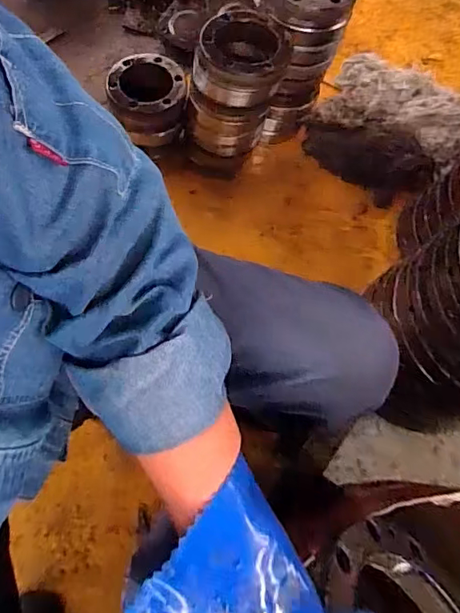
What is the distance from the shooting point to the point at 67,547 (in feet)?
2.469

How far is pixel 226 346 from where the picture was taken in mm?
327

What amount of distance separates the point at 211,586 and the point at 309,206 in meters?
0.810

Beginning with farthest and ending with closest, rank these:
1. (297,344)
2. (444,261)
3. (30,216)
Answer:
(444,261)
(297,344)
(30,216)

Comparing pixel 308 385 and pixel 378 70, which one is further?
pixel 378 70

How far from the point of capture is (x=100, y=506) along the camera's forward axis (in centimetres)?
77.0

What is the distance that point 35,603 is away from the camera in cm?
65.8

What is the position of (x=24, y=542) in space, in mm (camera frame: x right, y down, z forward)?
(-301, 323, 746)

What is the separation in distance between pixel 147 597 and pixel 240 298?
24.6cm

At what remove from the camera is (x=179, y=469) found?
1.003ft

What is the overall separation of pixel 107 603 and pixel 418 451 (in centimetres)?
49.2

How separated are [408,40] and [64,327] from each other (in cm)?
122.3

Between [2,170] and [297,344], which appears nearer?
[2,170]

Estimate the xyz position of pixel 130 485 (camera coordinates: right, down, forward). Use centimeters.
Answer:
(-15.6, 25.0, 77.8)

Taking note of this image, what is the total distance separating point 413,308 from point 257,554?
446mm

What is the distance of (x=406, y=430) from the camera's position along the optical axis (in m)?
0.853

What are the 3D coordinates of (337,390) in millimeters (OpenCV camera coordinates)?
(90, 64, 477)

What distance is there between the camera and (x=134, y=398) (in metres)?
0.296

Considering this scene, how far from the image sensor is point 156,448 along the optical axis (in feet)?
0.999

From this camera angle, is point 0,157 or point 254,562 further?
point 254,562

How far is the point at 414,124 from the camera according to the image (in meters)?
0.981

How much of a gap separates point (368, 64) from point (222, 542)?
41.26 inches

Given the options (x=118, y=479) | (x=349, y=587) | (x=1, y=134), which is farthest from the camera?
(x=118, y=479)
